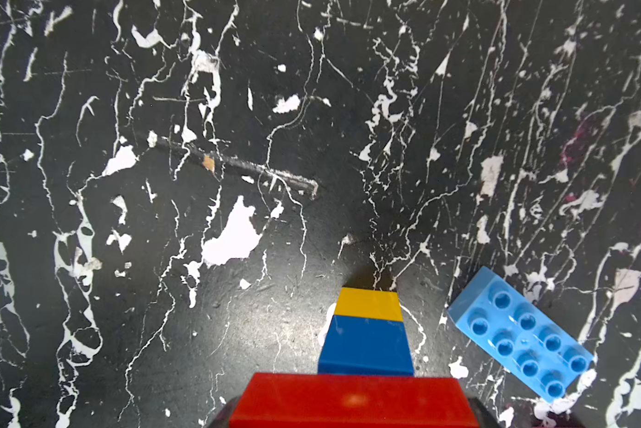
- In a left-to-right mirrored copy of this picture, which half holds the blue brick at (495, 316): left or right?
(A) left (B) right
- (A)
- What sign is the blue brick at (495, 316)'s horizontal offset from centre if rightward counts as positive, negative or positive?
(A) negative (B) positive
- (B)
